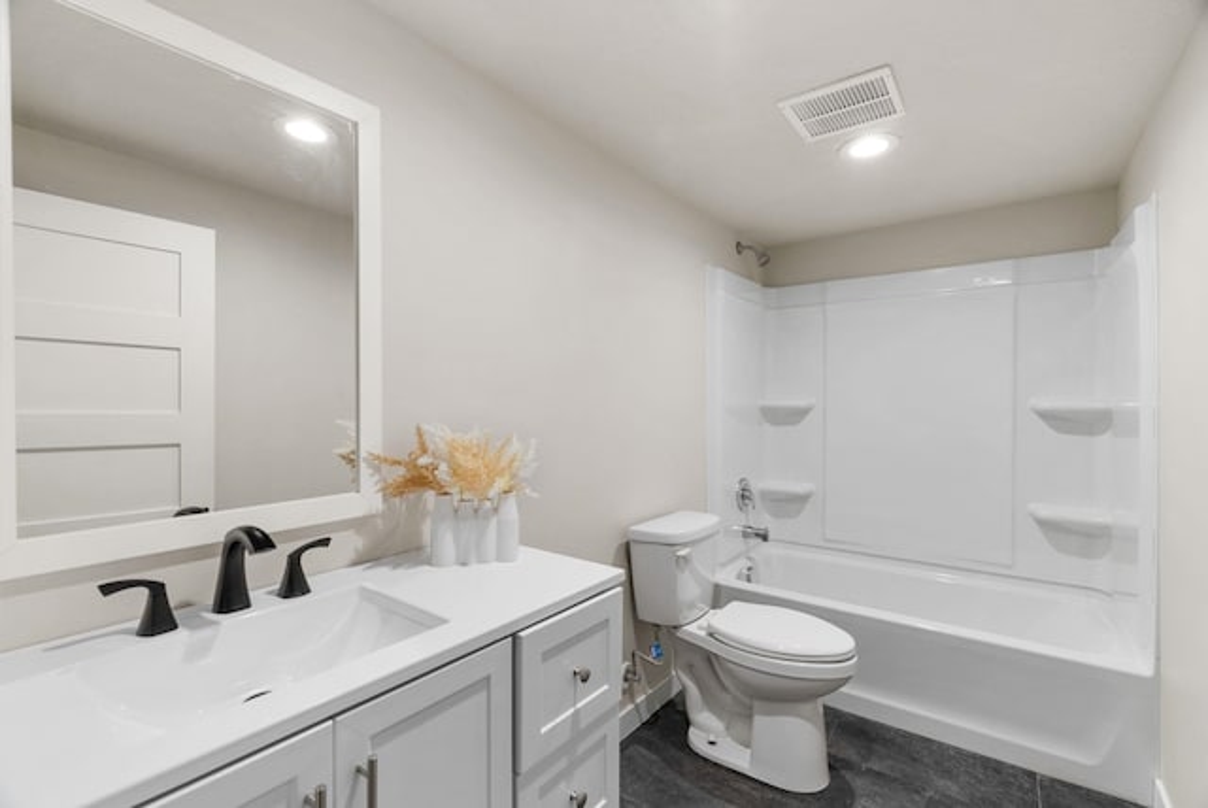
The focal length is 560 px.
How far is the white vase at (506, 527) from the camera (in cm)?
144.8
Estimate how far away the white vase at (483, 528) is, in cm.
142.5
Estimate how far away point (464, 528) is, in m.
1.418
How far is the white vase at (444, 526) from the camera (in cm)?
139.6
